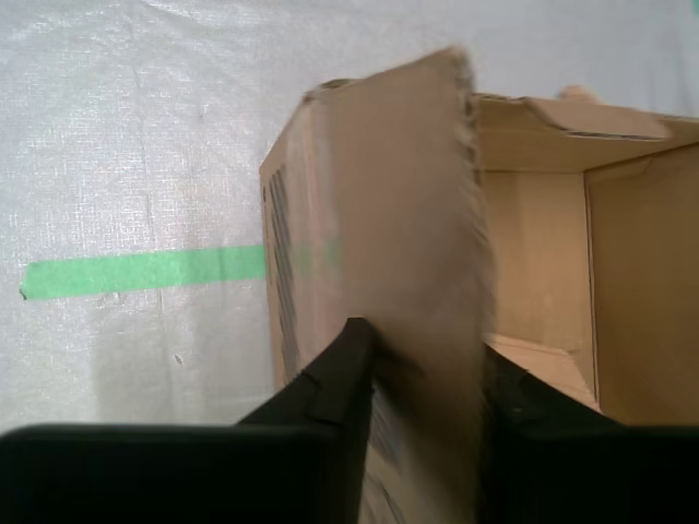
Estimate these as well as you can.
From the viewpoint of this photo, the spot at (x=16, y=338) is 20.6 cm away.
From the camera's viewpoint, the closer of the spot at (x=218, y=326) and the spot at (x=622, y=265) is the spot at (x=218, y=326).
The distance between the lens and the spot at (x=46, y=299) is 21.1 cm.
The actual distance between the spot at (x=46, y=299) and the spot at (x=16, y=338) is close to 2.2 cm.
